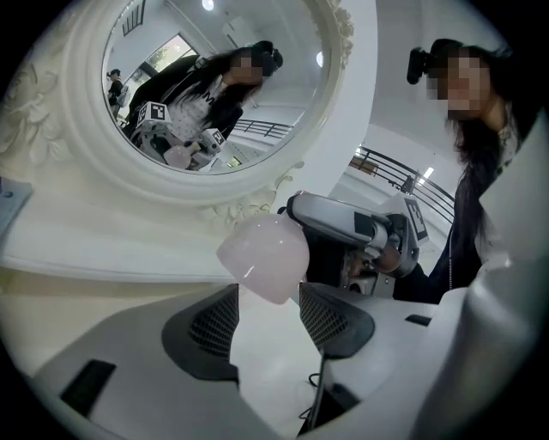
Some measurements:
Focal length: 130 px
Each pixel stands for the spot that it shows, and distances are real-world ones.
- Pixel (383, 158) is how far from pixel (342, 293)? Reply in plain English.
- Approximately 403.5 cm.
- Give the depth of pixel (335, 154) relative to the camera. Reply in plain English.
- 56.2 cm, roughly.
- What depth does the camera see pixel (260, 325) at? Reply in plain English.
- About 25.8 cm from the camera.
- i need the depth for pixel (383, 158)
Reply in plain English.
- Roughly 252.9 cm from the viewpoint.
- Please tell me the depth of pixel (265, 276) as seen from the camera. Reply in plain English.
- I'd estimate 8.9 cm.
